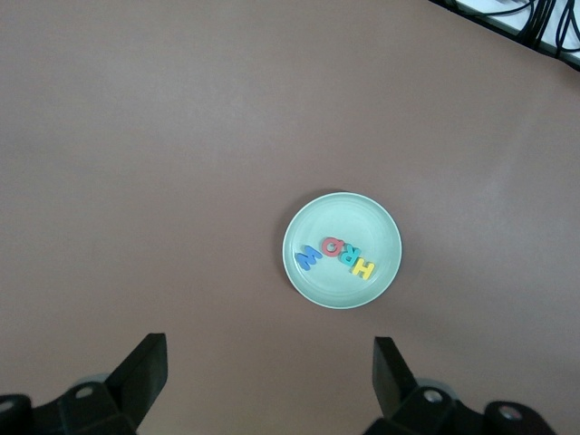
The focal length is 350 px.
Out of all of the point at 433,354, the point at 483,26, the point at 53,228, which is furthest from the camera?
the point at 433,354

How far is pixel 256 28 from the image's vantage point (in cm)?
55.8

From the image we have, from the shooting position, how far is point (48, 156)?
1.910ft

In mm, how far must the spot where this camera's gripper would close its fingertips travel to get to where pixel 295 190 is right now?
449

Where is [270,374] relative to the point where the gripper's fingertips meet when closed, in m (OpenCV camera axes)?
(-0.031, 0.221, 0.483)

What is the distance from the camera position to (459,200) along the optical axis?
0.61m

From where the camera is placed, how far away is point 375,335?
2.097 feet

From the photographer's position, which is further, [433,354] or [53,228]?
[433,354]

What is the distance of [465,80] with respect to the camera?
1.889 ft

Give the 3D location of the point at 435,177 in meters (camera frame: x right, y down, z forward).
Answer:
(0.244, -0.076, 0.599)

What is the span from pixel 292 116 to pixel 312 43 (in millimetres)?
118

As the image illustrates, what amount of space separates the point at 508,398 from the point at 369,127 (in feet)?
1.89

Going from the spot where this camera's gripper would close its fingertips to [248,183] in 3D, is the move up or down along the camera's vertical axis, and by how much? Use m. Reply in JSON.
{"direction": "up", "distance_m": 0.126}

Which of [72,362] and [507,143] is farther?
[72,362]

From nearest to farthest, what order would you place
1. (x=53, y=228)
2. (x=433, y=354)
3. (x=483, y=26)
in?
(x=483, y=26) → (x=53, y=228) → (x=433, y=354)

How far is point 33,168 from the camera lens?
58.5 cm

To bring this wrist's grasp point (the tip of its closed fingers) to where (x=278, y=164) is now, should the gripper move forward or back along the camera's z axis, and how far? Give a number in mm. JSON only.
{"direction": "forward", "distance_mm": 428}

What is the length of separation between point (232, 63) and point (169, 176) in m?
0.21

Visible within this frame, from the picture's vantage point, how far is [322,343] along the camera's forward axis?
64.0cm

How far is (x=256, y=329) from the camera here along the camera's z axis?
2.081 ft

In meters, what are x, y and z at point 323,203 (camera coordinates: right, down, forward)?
(0.051, -0.030, 0.593)

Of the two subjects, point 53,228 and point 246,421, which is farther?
point 246,421

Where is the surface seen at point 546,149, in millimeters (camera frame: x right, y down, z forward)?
(433, -124, 595)

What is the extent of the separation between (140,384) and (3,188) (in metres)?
0.65

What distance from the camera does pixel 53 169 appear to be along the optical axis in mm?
585

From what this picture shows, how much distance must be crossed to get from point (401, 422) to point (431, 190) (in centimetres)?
56.5

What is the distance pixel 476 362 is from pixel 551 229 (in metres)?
0.28
